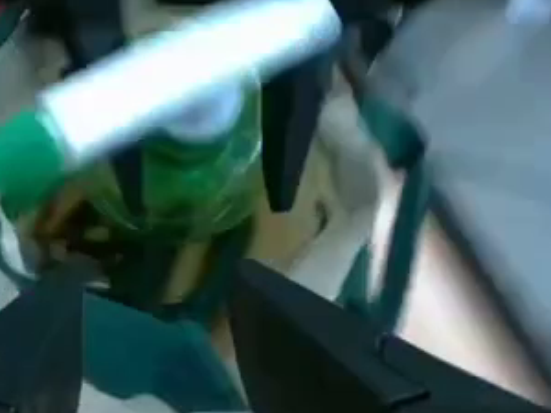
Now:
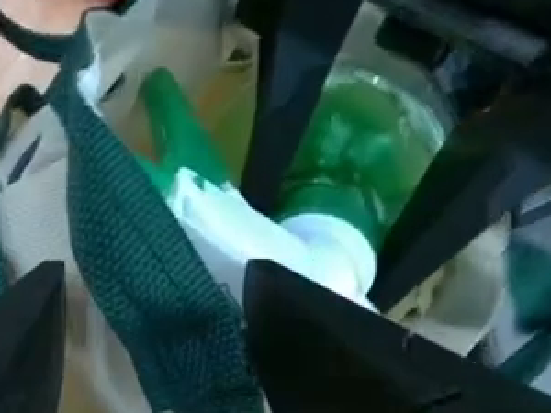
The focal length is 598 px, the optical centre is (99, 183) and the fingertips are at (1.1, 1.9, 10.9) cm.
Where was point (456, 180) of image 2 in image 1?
[285, 87]
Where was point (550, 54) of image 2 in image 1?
out of view
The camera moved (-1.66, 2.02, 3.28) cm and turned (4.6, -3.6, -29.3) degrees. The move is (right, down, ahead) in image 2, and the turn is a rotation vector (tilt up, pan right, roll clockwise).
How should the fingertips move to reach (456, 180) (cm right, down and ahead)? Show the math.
Same point in image 1: (285, 87)
Lens distortion: small
Without the rotation = (285, 87) rotated by (-4.6, 3.6, 29.3) degrees = (337, 247)
Shift in x = 337 - 456 = -119 px
Pixels from centre = 337 - 99 = 238 px
Depth = (focal length × move right - pixels from centre × move ahead) / shift = (598 × (-1.66) - 238 × 3.28) / (-119) = (-992.68 - 780.64) / (-119) = -1773.32 / (-119) = 14.9 cm
Right of the camera = (x - centre x) × depth / focal length = (456 - 99) × 14.9 / 598 = 8.9 cm
Down from the camera = (y - centre y) × depth / focal length = (180 - 183) × 14.9 / 598 = -0.1 cm
From the fingertips = (right, down, depth) - fingertips = (8.9, -0.1, 14.9) - (1.1, 1.9, 10.9) = (7.8, -2.0, 4.0) cm
Between the fingers? no
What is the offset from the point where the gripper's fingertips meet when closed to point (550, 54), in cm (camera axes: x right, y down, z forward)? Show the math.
Same point in image 1: out of view, so can't triangulate
Estimated depth ≈ 13.4 cm
Right of the camera = (x - centre x) × depth / focal length = (550 - 99) × 13.4 / 598 = 10.1 cm
Down from the camera = (y - centre y) × depth / focal length = (54 - 183) × 13.4 / 598 = -2.9 cm
From the fingertips = (right, down, depth) - fingertips = (10.1, -2.9, 13.4) - (1.1, 1.9, 10.9) = (9.0, -4.8, 2.5) cm
Between the fingers? no
